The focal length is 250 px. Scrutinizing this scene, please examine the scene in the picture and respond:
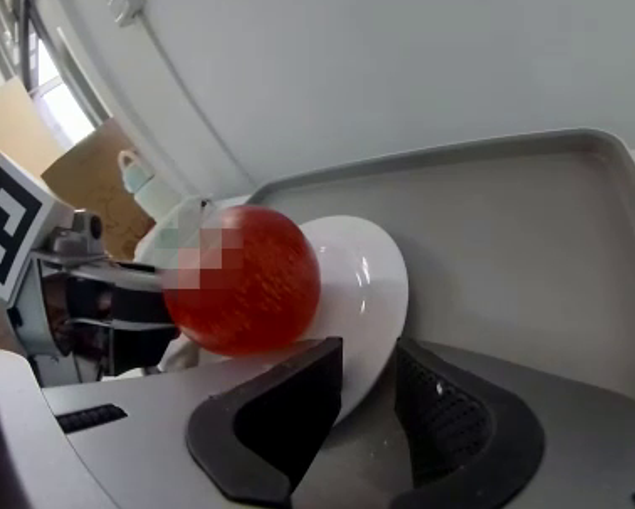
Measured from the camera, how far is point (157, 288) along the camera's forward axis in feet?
0.481

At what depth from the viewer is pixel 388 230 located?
0.178 m

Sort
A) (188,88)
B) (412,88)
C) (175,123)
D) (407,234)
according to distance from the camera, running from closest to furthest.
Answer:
(407,234) < (412,88) < (188,88) < (175,123)

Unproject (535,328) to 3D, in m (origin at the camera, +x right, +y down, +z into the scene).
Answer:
(0.093, 0.036, 0.086)

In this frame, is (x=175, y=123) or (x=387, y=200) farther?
(x=175, y=123)

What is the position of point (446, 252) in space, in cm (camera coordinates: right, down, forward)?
(7.6, 0.0, 13.9)

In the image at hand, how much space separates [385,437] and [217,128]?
62.2 centimetres

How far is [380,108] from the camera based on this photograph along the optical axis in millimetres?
334

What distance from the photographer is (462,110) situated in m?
0.275

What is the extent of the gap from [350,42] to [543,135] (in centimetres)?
28.5

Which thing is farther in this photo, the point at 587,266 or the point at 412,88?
the point at 412,88

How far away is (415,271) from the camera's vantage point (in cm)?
14.5

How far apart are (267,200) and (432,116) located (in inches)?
10.39

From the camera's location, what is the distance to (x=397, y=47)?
0.830ft

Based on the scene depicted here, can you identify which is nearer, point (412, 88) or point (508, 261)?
point (508, 261)

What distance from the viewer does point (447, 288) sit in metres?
0.125

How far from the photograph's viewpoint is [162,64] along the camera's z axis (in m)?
0.444

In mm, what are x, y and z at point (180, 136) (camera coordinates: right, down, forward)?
(-382, -303, 618)

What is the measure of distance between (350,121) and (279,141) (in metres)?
0.167

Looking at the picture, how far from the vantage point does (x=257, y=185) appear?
62.7 centimetres

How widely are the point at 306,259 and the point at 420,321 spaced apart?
0.223ft

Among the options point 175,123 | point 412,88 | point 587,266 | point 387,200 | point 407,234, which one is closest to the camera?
point 587,266

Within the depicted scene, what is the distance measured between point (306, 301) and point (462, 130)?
33.2 cm
